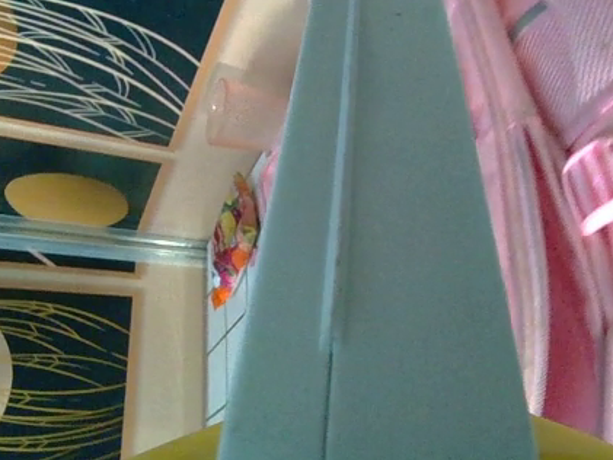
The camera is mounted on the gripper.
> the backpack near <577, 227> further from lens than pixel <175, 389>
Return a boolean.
False
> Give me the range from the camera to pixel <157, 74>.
About 72.2 centimetres.
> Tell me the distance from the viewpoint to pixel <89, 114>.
About 77.9 centimetres.
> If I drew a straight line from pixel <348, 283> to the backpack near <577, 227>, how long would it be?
About 19.1 centimetres.
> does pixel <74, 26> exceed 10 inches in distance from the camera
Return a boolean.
True
